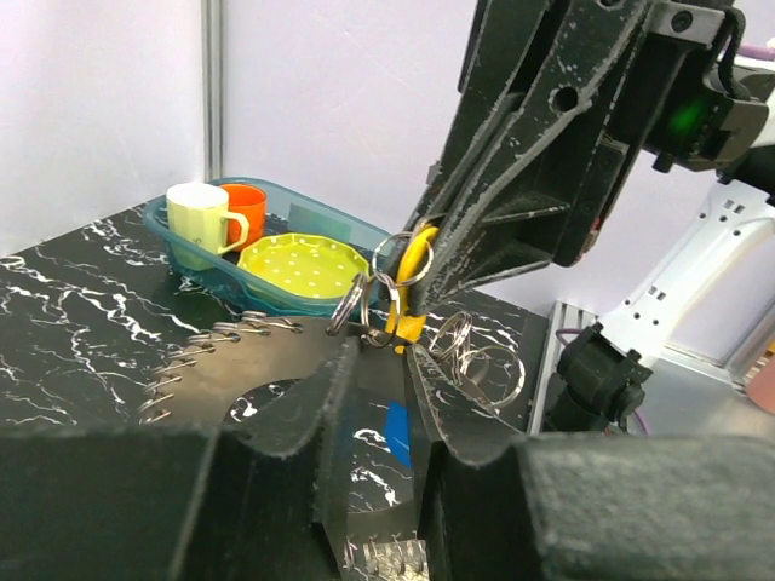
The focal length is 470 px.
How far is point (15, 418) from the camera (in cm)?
46.1
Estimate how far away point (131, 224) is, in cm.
78.7
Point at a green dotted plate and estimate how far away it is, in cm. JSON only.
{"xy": [308, 265], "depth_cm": 73.7}
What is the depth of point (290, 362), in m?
0.165
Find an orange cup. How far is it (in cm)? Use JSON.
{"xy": [246, 199], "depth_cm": 76.8}
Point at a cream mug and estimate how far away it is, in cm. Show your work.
Position in the image: (197, 206)
Edges: (167, 193), (246, 238)
Apparent size = √((246 − 167)² + (238 − 193)²) = 91 px
Physical size ≈ 12.0 cm
Depth = focal length × physical size ÷ apparent size = 470 × 12.0 ÷ 91 = 62.0 cm
